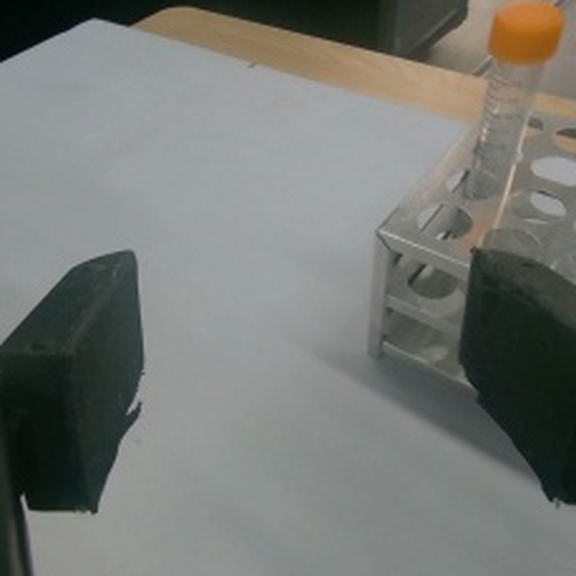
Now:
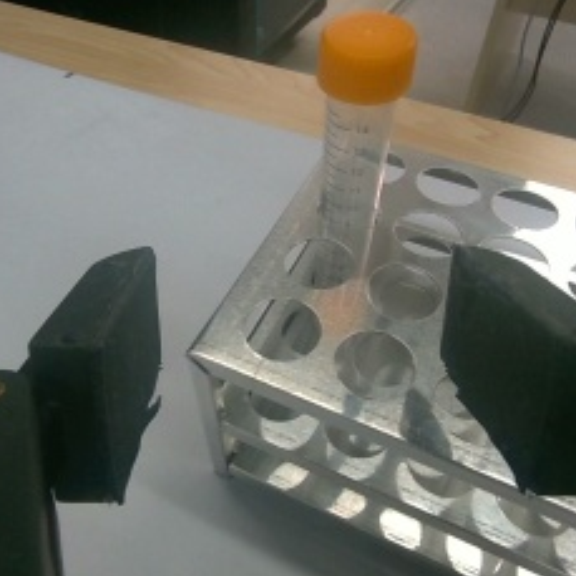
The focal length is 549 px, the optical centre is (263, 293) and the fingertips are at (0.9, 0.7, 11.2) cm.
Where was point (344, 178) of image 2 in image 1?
[498, 123]
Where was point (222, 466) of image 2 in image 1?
[376, 346]
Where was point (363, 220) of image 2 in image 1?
[507, 159]
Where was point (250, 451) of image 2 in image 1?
[403, 332]
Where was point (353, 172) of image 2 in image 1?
[506, 117]
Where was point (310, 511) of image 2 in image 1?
[446, 389]
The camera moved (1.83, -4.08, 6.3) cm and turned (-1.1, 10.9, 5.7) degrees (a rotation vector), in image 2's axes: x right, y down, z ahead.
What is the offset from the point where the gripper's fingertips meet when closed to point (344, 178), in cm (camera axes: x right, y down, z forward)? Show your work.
Same point in image 1: (498, 123)
Lens distortion: small
Corrected for the turn = (498, 123) rotated by (1.1, -10.9, -5.7) degrees = (366, 105)
Disparity in y = 105 - 178 = -73 px
Pixels from centre = 105 - 293 = -188 px
Depth = (focal length × move down - pixels from centre × move ahead) / disparity = (549 × (-4.08) - (-188) × 6.3) / (-73) = (-2239.92 - (-1184.4)) / (-73) = -1055.52 / (-73) = 14.5 cm
Right of the camera = (x - centre x) × depth / focal length = (344 - 263) × 14.5 / 549 = 2.1 cm
Down from the camera = (y - centre y) × depth / focal length = (178 - 293) × 14.5 / 549 = -3.0 cm
From the fingertips = (right, down, depth) - fingertips = (2.1, -3.0, 14.5) - (0.9, 0.7, 11.2) = (1.2, -3.7, 3.3) cm
Between the fingers? no
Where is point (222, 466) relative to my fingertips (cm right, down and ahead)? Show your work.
Same point in image 1: (376, 346)
Lens distortion: small
Corrected for the turn = (376, 346) rotated by (1.1, -10.9, -5.7) degrees = (274, 328)
Disparity in y = 328 - 466 = -138 px
Pixels from centre = 328 - 293 = 35 px
Depth = (focal length × move down - pixels from centre × move ahead) / disparity = (549 × (-4.08) - 35 × 6.3) / (-138) = (-2239.92 - 220.5) / (-138) = -2460.42 / (-138) = 17.8 cm
Right of the camera = (x - centre x) × depth / focal length = (222 - 263) × 17.8 / 549 = -1.3 cm
Down from the camera = (y - centre y) × depth / focal length = (466 - 293) × 17.8 / 549 = 5.6 cm
From the fingertips = (right, down, depth) - fingertips = (-1.3, 5.6, 17.8) - (0.9, 0.7, 11.2) = (-2.2, 4.9, 6.6) cm
Between the fingers? no
